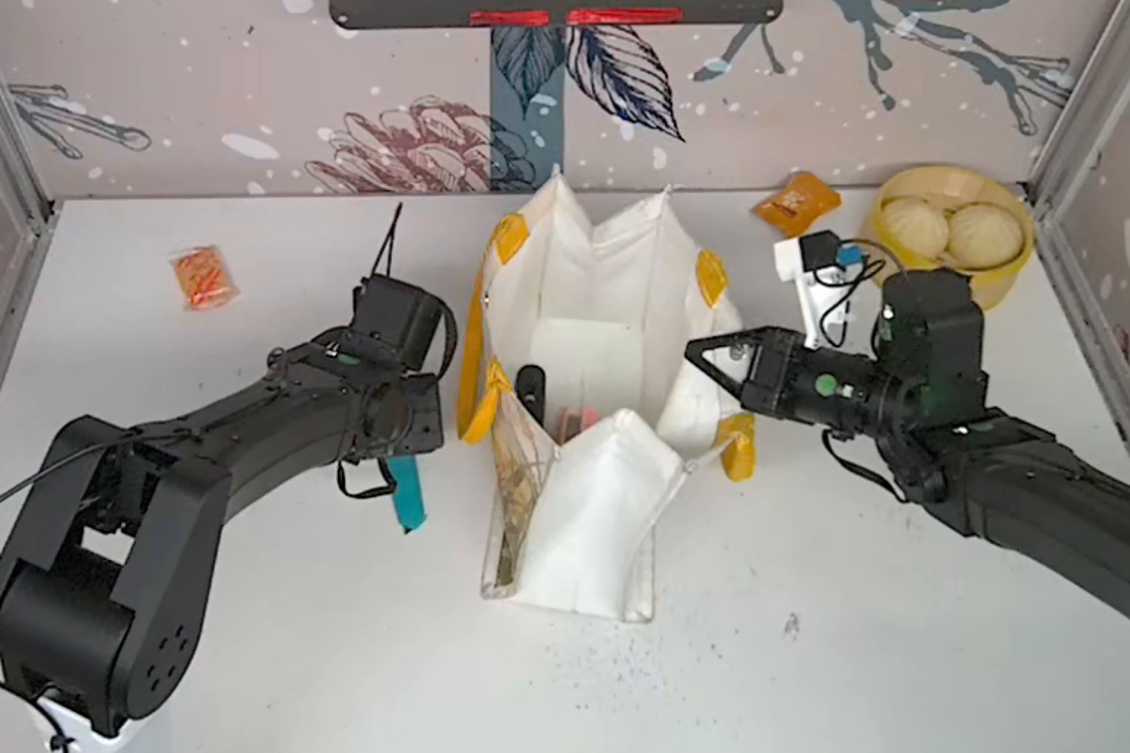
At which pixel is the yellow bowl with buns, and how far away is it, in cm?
(956, 221), 112.5 cm
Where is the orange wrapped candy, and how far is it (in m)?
(803, 199), 1.214 m
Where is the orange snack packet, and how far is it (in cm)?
(203, 279), 113.7 cm
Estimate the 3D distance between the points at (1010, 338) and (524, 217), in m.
0.573
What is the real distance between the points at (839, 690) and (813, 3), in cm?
67.5
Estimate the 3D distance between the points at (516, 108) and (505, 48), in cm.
8.1
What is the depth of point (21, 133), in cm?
120.0
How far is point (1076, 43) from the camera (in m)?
1.149
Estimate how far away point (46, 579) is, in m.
0.516
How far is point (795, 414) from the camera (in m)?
0.797
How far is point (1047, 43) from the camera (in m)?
1.157
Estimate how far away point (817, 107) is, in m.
1.221
